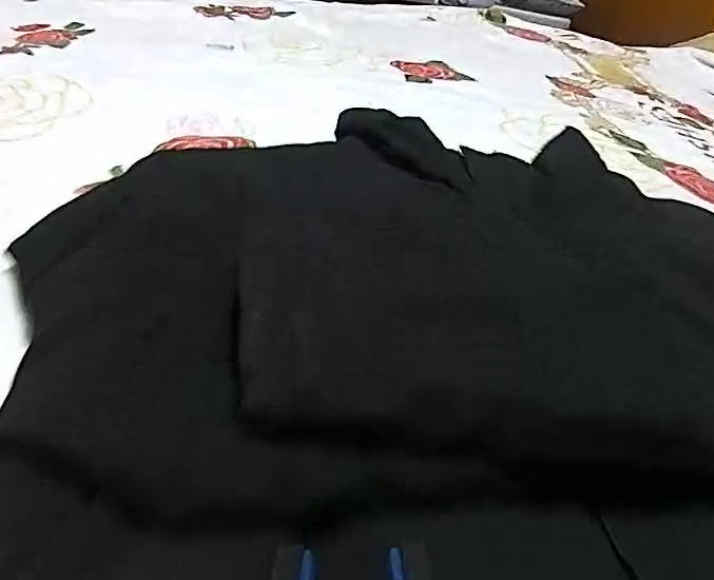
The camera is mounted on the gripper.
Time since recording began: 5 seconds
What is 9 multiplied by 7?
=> 9 multiplied by 7 is 63.
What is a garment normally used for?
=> It is worn to cover the body.
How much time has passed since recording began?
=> 5 seconds have passed since recording began.
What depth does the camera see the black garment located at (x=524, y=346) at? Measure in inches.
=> 9.4 inches
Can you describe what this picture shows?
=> A black garment is spread out, partly folded, on a white cloth with a red floral pattern, with two blue-tipped gripper fingers at the bottom edge.
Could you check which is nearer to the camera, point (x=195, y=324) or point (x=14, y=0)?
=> Point (x=195, y=324)
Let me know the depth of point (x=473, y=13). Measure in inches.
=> 45.7 inches
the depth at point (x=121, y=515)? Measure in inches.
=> 7.6 inches
